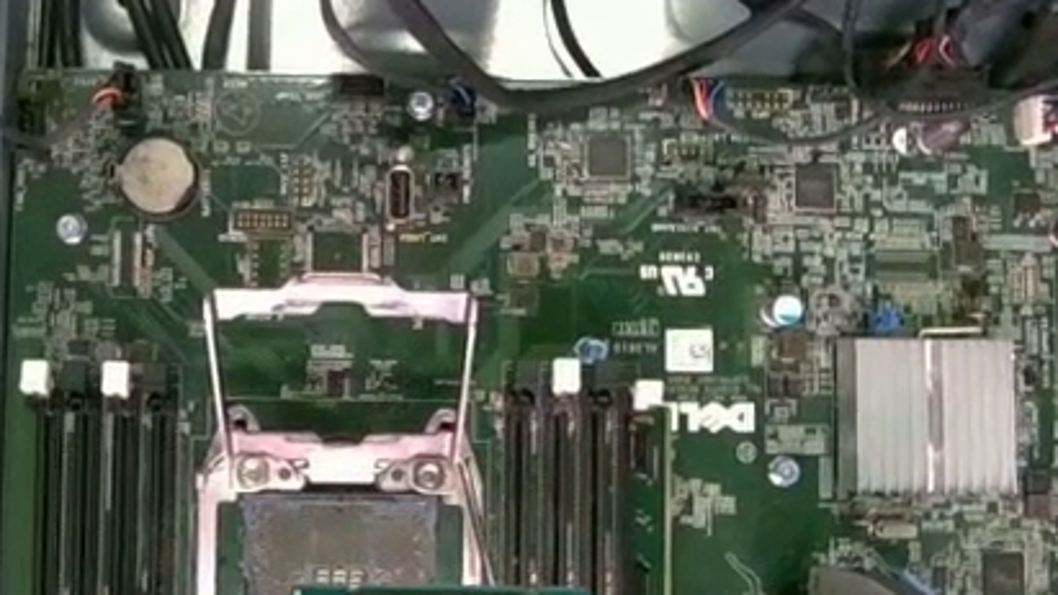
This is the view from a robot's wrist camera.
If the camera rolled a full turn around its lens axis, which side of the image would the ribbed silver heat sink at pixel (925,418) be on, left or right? right
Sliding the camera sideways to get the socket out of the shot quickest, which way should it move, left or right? right
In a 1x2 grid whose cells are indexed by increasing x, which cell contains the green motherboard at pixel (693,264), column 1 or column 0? column 1
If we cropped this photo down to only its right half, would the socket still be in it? no
